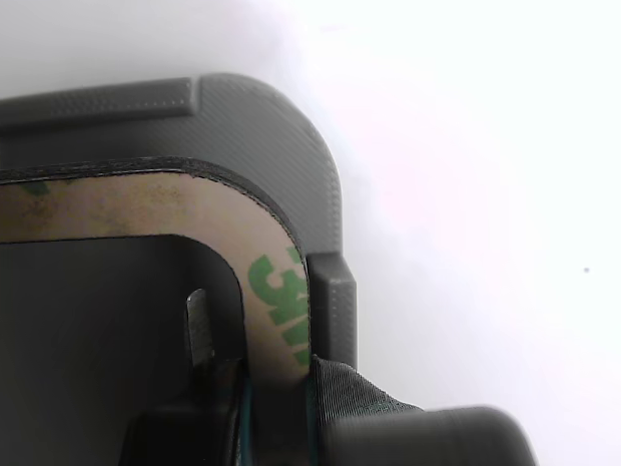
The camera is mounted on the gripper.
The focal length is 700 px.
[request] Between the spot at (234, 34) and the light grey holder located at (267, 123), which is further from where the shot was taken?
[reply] The spot at (234, 34).
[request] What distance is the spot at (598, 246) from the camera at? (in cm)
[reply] Around 23.3 cm.
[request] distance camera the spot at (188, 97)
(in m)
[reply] Around 0.136 m.
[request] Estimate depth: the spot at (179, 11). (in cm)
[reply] Around 20.1 cm.
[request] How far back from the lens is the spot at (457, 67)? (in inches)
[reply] Around 8.4 in.
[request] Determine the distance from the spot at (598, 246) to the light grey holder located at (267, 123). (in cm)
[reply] Around 14.0 cm.
